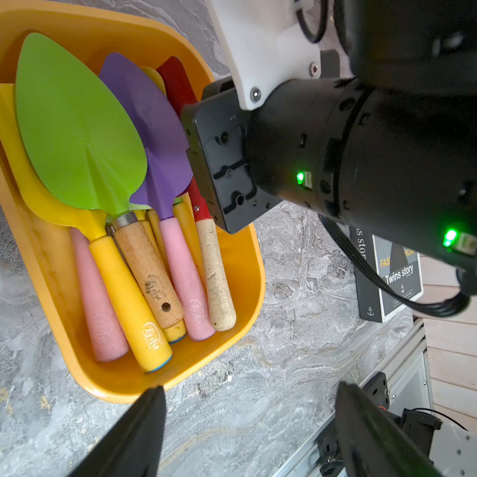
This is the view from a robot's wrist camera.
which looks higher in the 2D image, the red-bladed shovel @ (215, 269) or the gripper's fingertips The red-bladed shovel @ (215, 269).
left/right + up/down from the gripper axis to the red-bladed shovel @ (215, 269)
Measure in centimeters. 3.0 cm left and 3.2 cm down.
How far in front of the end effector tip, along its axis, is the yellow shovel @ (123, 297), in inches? 3.7 in.
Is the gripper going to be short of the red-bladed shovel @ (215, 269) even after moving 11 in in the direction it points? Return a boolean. False
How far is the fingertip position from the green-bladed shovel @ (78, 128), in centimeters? 17.7 cm.
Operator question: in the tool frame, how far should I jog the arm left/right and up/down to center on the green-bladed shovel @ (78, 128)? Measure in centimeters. 10.9 cm left and 7.3 cm up.
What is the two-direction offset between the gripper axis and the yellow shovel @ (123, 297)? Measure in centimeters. 9.1 cm left and 3.1 cm down.
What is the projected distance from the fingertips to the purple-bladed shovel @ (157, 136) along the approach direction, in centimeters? 15.0 cm.
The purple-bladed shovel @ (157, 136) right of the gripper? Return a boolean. False
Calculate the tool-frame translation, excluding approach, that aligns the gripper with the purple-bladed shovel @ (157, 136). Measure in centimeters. 6.9 cm left and 6.5 cm up.
